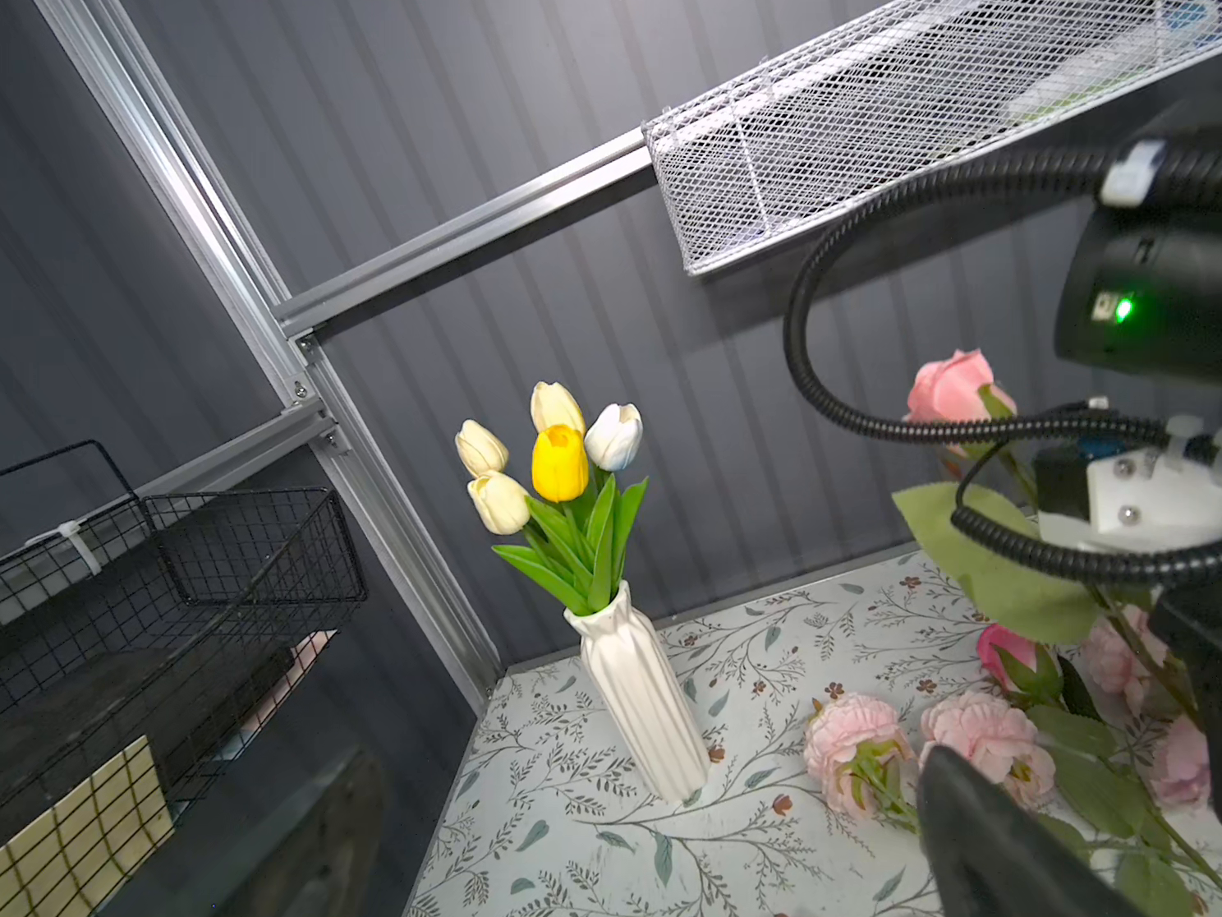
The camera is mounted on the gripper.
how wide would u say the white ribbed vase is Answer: It's about 55 millimeters across.
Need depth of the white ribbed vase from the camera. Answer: Approximately 410 millimeters.
